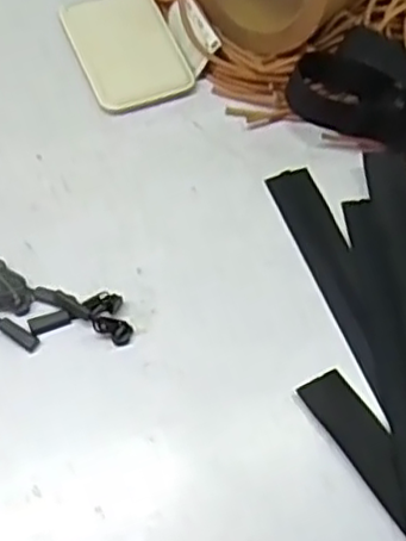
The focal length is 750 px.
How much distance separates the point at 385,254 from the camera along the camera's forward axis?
47.5cm

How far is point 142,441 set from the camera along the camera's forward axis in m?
0.402

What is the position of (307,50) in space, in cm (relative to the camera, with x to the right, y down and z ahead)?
(6.9, -14.3, 52.2)

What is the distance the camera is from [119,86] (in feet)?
1.724

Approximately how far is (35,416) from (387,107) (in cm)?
29.1

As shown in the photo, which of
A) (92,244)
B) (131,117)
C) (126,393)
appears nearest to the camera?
(126,393)

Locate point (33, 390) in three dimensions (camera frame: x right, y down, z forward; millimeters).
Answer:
(-94, 67, 414)

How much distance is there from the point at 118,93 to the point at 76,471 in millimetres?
258

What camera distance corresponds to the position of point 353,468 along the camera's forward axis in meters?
0.399

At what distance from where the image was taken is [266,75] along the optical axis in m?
0.527

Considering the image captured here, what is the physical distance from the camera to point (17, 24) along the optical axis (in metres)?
0.558

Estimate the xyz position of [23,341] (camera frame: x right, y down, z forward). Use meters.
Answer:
(-0.102, 0.041, 0.426)

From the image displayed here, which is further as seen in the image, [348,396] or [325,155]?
[325,155]

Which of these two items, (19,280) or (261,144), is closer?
(19,280)

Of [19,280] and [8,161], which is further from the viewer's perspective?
[8,161]

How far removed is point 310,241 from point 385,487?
0.530ft

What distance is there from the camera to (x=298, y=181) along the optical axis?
50.2 cm

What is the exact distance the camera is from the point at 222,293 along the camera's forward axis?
45.6cm

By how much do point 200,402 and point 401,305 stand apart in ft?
0.448

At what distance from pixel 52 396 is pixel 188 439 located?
0.261ft

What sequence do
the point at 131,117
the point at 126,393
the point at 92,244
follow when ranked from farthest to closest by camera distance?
1. the point at 131,117
2. the point at 92,244
3. the point at 126,393

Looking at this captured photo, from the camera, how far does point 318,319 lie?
45.0 cm

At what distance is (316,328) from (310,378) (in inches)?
1.35
